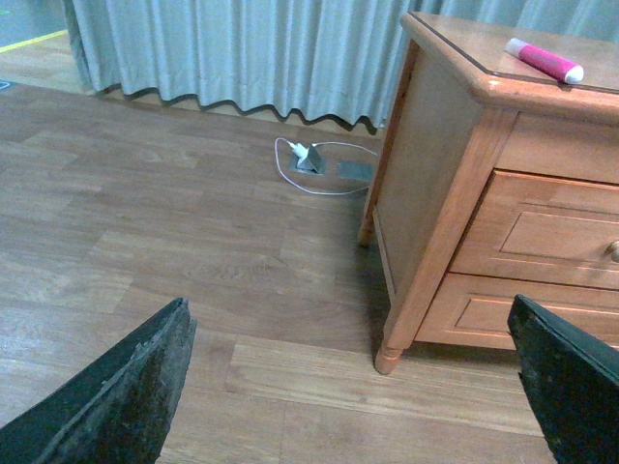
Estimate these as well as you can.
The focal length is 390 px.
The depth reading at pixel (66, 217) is 36.9 inches.
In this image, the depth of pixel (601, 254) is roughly 18.9 inches.
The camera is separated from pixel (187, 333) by 3.9 inches.
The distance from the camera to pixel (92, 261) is 32.9 inches.
